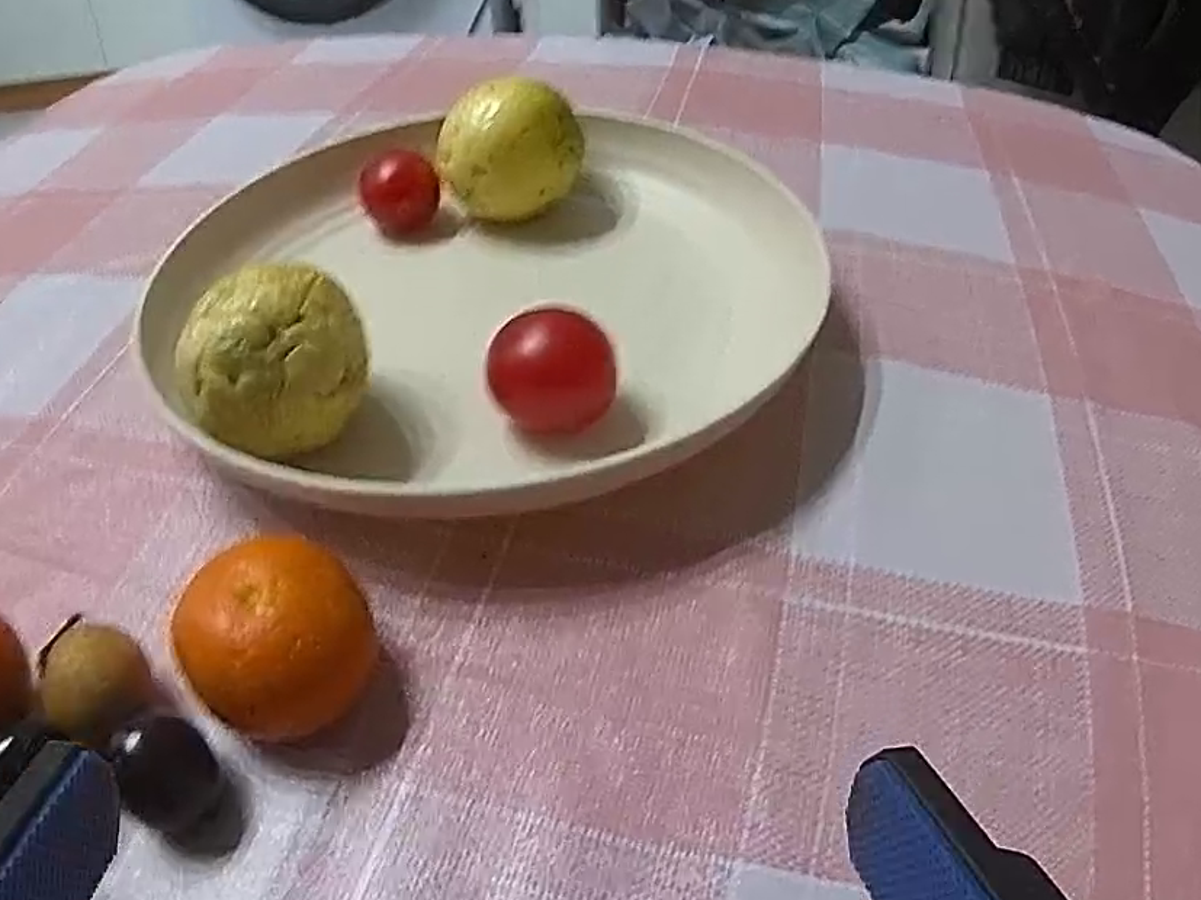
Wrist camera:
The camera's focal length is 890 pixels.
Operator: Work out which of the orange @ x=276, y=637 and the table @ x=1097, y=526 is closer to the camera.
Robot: orange
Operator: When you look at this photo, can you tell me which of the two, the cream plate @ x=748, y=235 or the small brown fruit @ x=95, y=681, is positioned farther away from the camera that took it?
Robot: cream plate
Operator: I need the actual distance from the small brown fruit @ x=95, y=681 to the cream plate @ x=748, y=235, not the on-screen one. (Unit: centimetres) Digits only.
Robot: 21.6
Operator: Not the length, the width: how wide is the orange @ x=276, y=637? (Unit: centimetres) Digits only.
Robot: 4.0
